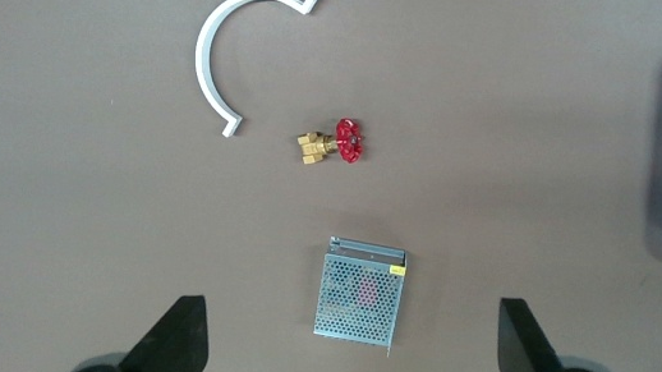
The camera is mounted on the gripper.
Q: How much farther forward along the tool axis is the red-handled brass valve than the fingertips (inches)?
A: 15.8 inches.
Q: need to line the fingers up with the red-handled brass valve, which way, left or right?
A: Left.
